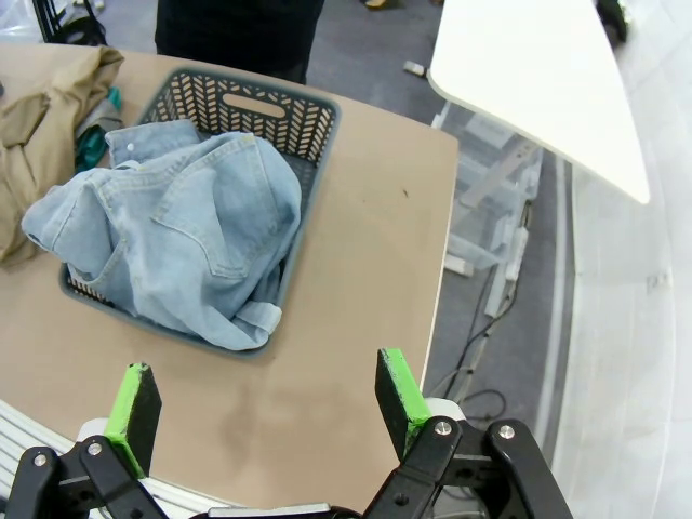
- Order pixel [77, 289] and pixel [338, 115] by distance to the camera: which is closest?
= pixel [77, 289]
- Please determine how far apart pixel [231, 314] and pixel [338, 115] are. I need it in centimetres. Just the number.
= 24.4
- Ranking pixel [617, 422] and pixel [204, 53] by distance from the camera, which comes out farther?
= pixel [617, 422]
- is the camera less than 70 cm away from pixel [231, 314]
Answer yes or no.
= yes
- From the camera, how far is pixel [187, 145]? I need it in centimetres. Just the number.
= 41.2
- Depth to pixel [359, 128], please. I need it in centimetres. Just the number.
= 57.0
